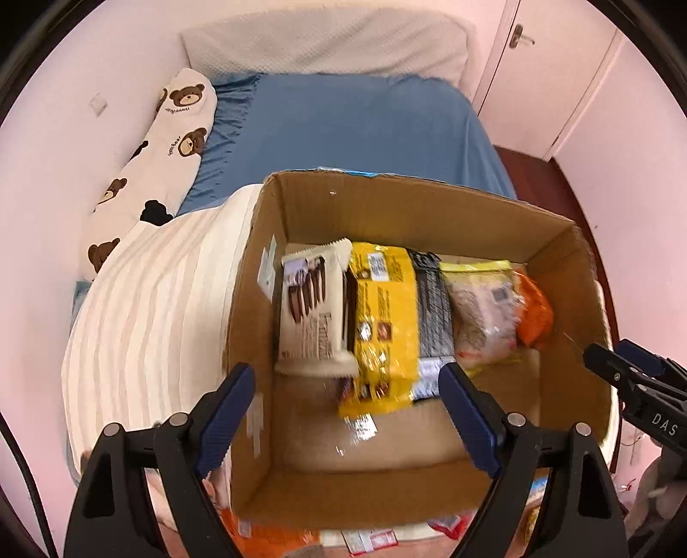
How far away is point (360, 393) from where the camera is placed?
0.208 m

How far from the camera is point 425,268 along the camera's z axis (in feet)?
0.826

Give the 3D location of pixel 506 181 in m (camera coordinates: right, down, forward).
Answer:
(0.639, -0.409, 0.835)

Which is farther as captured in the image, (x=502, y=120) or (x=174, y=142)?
(x=502, y=120)

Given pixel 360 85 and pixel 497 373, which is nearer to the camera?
pixel 497 373

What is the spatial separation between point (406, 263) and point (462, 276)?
0.225 ft

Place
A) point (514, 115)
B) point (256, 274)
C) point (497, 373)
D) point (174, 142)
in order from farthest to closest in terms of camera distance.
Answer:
point (514, 115) > point (174, 142) > point (497, 373) > point (256, 274)

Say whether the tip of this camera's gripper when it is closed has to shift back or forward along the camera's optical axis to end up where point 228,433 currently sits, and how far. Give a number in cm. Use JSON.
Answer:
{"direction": "back", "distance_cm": 5.3}

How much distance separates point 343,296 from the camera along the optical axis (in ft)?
0.739

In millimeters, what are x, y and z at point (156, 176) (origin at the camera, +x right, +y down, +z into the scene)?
(-659, -386, 706)

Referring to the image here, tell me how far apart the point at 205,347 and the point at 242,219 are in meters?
0.154

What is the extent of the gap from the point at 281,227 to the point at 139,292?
179mm

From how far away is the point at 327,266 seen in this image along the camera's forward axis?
23.7 centimetres

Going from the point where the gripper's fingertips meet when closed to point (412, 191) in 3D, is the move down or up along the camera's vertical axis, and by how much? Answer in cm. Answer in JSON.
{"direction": "up", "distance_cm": 11.6}

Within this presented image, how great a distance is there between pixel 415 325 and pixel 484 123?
190.9 cm

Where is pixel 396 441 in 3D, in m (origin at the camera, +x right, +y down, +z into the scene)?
(0.053, 0.151, 0.223)

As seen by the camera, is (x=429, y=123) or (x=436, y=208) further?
(x=429, y=123)

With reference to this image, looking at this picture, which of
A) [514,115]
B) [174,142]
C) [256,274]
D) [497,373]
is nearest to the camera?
[256,274]

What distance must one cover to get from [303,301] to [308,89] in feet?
3.868

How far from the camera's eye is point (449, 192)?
0.691 feet

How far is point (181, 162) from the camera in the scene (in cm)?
75.8

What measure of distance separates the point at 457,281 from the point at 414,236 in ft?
0.211

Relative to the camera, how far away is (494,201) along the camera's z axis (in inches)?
8.44

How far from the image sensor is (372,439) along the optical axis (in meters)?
0.223

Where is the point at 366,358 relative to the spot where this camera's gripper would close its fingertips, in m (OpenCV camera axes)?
(0.019, 0.021, 0.071)

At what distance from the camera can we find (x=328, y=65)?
1023mm

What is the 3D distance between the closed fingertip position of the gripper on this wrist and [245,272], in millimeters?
80
